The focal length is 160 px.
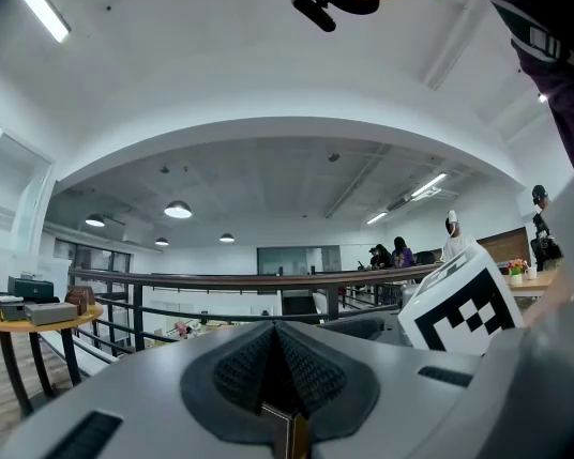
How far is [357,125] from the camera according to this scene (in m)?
1.326

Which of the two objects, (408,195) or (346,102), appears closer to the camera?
(346,102)

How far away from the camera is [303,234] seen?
5.447m

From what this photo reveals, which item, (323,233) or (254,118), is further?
(323,233)

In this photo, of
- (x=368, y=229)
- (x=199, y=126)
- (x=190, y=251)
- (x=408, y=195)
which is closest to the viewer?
(x=199, y=126)

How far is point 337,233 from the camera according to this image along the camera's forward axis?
556.3 centimetres

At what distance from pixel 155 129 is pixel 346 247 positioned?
5733mm

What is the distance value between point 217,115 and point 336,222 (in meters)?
5.053

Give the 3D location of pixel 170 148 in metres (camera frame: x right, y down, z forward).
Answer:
(-1.147, -0.850, 1.324)

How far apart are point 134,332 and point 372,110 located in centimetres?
284.4

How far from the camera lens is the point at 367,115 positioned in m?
1.329

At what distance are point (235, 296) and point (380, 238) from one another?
18.966ft

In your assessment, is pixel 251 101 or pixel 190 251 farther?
pixel 190 251

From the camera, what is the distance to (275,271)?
543.4 centimetres

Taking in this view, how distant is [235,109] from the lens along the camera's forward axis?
1.242m

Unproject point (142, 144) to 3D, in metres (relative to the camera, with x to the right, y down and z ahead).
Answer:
(-1.407, -0.888, 1.181)

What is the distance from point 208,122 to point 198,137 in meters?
0.191

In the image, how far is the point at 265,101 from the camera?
4.216 ft

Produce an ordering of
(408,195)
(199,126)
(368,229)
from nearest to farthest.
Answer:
(199,126) → (408,195) → (368,229)

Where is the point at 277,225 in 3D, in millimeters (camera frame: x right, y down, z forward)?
(-304, -147, 5417)

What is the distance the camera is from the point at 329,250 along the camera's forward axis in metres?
5.644

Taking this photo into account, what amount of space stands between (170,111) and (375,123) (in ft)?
6.592

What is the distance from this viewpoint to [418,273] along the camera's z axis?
3.156 feet
